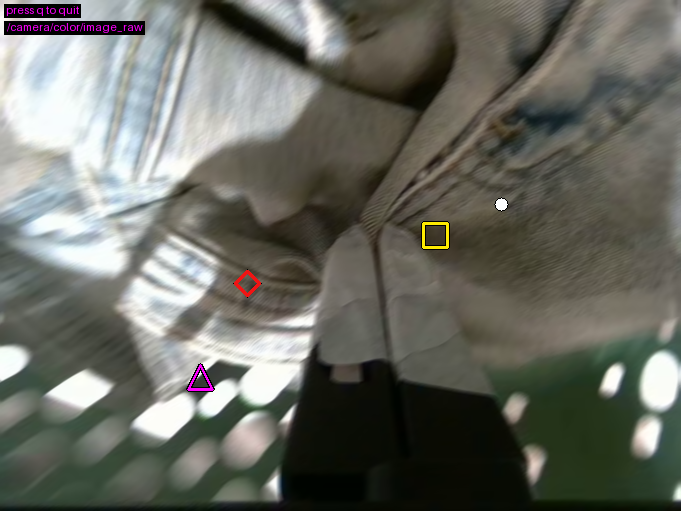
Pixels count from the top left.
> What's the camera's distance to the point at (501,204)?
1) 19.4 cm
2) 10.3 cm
1
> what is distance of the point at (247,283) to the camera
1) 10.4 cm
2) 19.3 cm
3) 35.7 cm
2
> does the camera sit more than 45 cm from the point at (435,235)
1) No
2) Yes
1
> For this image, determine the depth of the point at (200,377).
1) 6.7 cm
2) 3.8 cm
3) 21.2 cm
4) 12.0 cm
3
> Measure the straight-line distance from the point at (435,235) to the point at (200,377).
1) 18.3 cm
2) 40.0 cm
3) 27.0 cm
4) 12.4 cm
4
